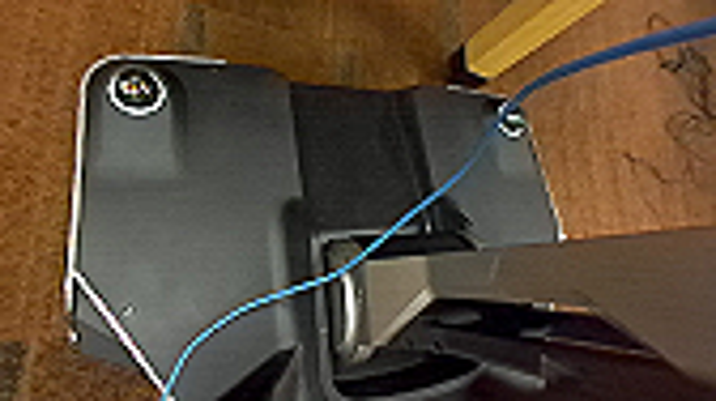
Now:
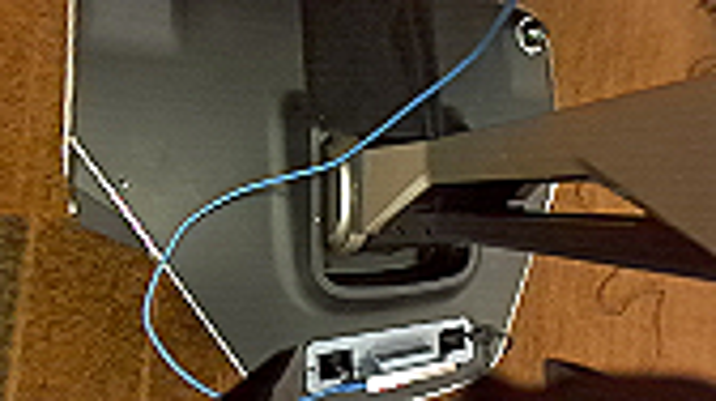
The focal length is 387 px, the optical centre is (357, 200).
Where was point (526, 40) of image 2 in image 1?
[506, 125]
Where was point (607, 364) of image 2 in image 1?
out of view
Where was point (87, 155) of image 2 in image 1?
[88, 286]
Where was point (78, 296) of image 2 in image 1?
out of view
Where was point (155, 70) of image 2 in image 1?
[158, 195]
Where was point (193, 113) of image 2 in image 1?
[195, 231]
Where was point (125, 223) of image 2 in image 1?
[125, 352]
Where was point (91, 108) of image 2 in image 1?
[95, 239]
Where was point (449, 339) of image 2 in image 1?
out of view
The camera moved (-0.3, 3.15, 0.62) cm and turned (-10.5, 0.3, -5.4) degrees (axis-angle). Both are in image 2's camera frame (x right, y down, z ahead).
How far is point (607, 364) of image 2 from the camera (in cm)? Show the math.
In image 1: out of view, so can't triangulate
Depth ~ 118.9 cm
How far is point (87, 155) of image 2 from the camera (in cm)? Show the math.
In image 1: (88, 286)
Lens distortion: small
Corrected for the turn = (88, 286) rotated by (10.5, -0.3, 5.4) degrees = (86, 189)
Shift in y = 189 - 155 = 34 px
Pixels from centre = 189 - 200 = -11 px
Depth = (focal length * move down - pixels from centre * move ahead) / shift = (387 * 3.15 - (-11) * 0.62) / 34 = (1219.05 - (-6.82)) / 34 = 1225.87 / 34 = 36.1 cm
